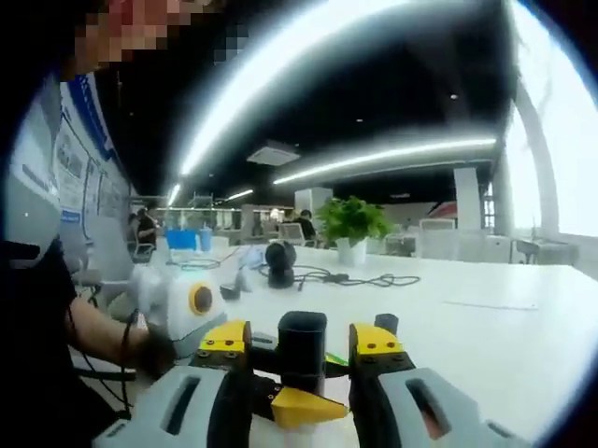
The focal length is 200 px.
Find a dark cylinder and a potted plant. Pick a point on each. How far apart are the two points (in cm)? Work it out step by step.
Dark cylinder: pixel (385, 321), depth ~ 19.3 cm
Potted plant: pixel (351, 221), depth ~ 82.2 cm
Difference across the image ~ 17.0 cm
Depth difference = 82.2 - 19.3 = 62.9 cm
Total distance = sqrt(difference across the image**2 + depth difference**2) = sqrt(17.0**2 + 62.9**2) = 65.2 cm
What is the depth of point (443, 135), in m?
2.71
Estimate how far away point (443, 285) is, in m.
0.50
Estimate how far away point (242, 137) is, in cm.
324.5
